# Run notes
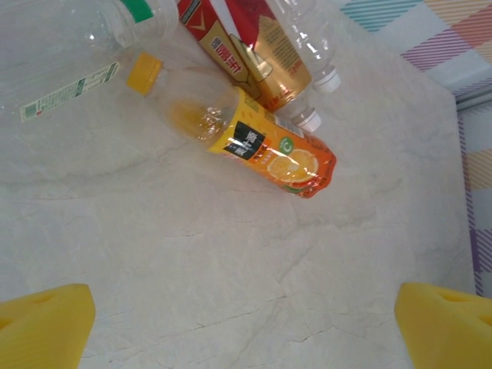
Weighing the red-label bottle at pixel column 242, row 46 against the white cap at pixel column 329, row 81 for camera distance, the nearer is the red-label bottle.
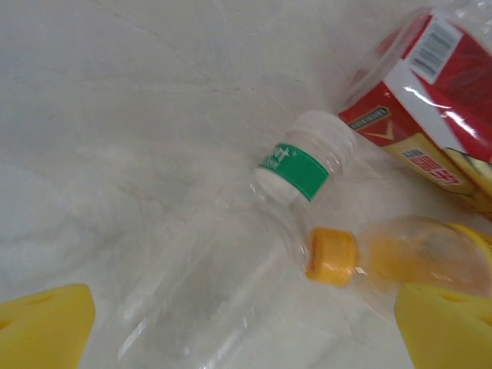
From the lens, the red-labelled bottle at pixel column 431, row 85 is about 15.1 centimetres away.
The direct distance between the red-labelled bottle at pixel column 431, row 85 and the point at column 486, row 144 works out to 4.6 centimetres.
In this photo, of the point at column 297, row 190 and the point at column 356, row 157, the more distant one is the point at column 356, row 157.
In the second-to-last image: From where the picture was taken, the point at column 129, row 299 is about 23.5 centimetres away.
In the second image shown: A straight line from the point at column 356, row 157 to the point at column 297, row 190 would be 8.3 centimetres long.
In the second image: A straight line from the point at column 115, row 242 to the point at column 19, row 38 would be 13.7 centimetres long.
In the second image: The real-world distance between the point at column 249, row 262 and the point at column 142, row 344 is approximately 7.8 centimetres.
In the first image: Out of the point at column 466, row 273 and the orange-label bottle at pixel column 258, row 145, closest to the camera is the orange-label bottle at pixel column 258, row 145.
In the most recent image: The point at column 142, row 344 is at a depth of 17.4 centimetres.
